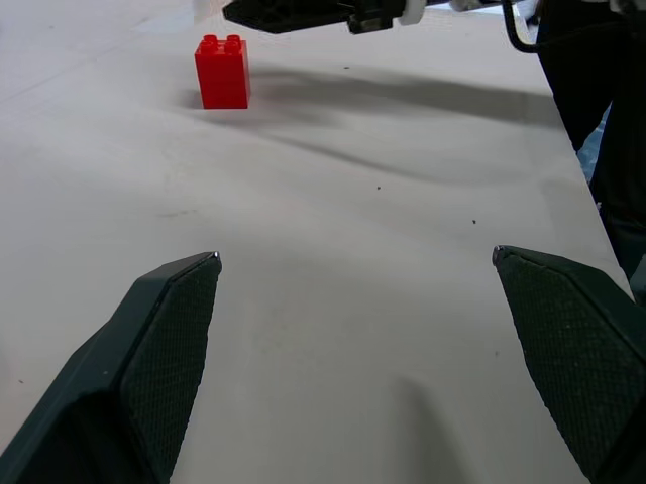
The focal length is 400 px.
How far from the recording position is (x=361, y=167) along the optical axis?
22.4cm

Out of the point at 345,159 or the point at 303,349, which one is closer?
the point at 303,349

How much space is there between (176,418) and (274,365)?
63 millimetres

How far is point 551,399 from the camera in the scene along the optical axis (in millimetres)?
76

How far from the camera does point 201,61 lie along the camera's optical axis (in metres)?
0.252

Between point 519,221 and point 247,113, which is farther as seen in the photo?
point 247,113

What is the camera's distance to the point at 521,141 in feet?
0.828

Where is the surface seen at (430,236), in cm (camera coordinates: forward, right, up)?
(18.3, 4.9, 0.3)

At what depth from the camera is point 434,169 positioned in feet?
0.735

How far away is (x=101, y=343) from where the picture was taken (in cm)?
6.2

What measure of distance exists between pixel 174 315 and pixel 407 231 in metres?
0.132

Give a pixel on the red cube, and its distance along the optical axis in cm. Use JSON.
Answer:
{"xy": [223, 73], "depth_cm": 25.6}

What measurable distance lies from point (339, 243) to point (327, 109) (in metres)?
0.134

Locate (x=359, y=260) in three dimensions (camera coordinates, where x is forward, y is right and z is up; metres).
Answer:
(0.170, 0.016, -0.008)

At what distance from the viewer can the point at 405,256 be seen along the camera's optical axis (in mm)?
173

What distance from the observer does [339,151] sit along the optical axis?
0.774 feet

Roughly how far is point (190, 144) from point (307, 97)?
9.7 cm

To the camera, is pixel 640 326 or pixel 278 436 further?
pixel 278 436
